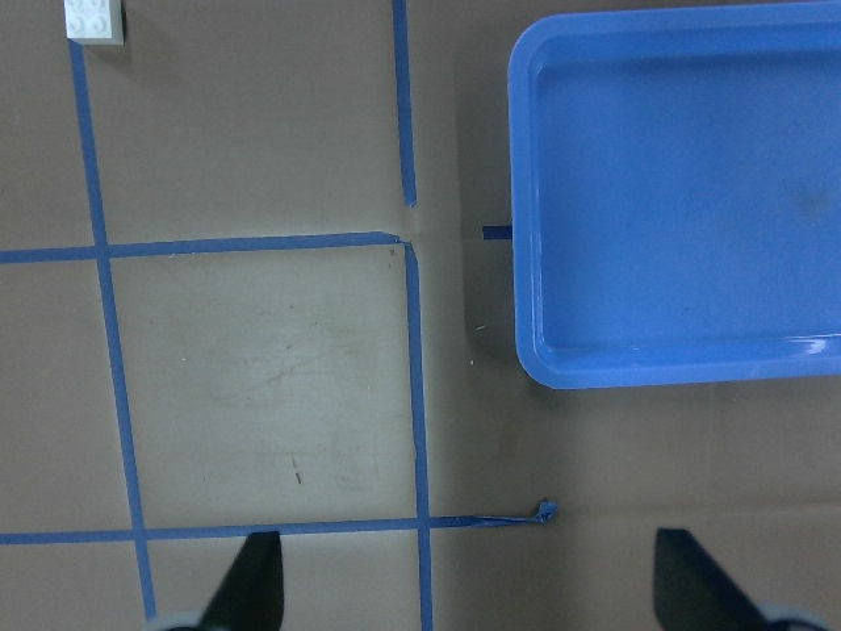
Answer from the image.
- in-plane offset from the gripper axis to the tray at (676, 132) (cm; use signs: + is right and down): (17, -16)
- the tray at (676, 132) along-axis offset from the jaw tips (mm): 318
